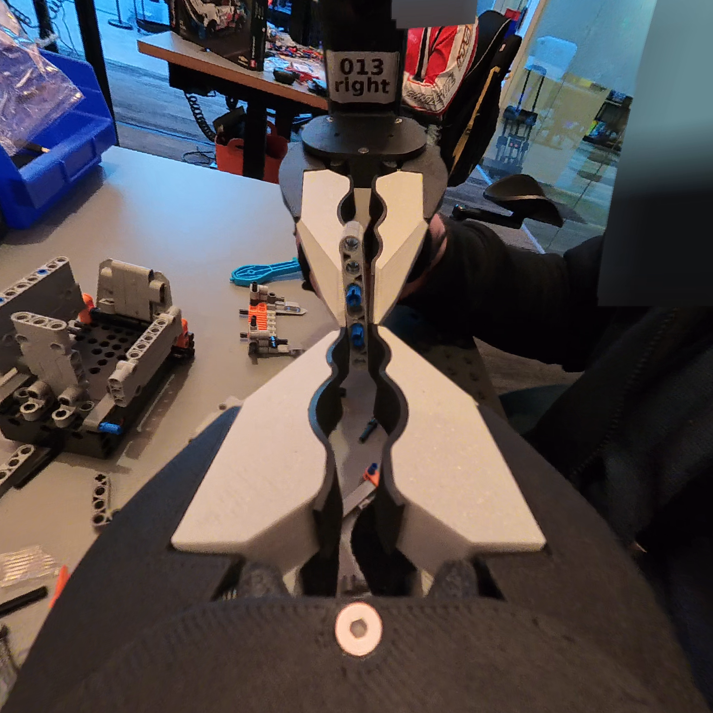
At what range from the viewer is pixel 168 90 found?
3200 mm

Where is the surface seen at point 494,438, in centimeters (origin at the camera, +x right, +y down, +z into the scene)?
(3.1, 1.9, 8.3)

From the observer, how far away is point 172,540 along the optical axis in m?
0.063

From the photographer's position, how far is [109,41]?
383.1 centimetres

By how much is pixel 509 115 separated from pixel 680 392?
14.614 feet

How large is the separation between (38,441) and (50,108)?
379 mm

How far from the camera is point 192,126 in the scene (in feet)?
9.007

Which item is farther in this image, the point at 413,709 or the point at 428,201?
the point at 428,201

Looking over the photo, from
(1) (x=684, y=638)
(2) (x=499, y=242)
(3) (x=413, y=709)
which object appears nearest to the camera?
(3) (x=413, y=709)

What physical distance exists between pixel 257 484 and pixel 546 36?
460.2 cm

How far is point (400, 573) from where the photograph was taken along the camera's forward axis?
21.0 cm

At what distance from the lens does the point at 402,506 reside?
68mm

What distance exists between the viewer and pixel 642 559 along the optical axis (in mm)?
218

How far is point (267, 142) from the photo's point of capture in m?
2.072

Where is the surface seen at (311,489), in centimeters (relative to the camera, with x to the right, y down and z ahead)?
(-0.9, 2.6, 7.1)

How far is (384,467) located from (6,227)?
1.449 ft

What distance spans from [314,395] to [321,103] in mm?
1562

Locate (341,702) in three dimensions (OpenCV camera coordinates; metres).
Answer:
(-0.002, 0.040, 0.041)

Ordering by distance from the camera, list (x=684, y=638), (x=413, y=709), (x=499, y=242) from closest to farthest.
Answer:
(x=413, y=709) < (x=684, y=638) < (x=499, y=242)

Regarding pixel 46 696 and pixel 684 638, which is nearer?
pixel 46 696

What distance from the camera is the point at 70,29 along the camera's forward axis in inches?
122.06

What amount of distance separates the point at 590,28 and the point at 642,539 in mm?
4454
